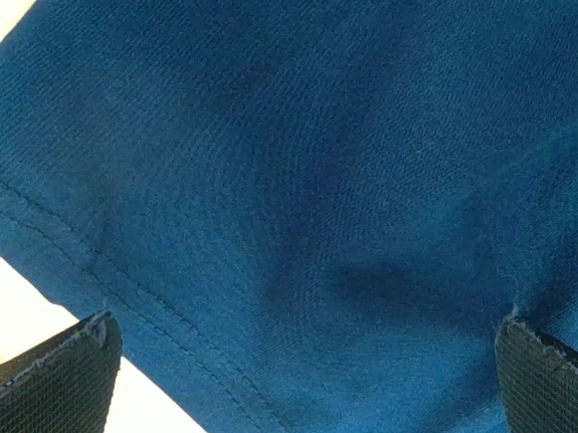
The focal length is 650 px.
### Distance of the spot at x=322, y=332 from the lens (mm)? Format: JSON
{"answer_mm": 149}

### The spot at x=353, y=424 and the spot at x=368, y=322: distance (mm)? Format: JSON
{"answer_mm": 36}

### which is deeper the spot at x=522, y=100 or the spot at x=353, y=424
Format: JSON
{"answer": "spot at x=353, y=424"}

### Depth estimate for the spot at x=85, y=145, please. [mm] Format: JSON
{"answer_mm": 139}

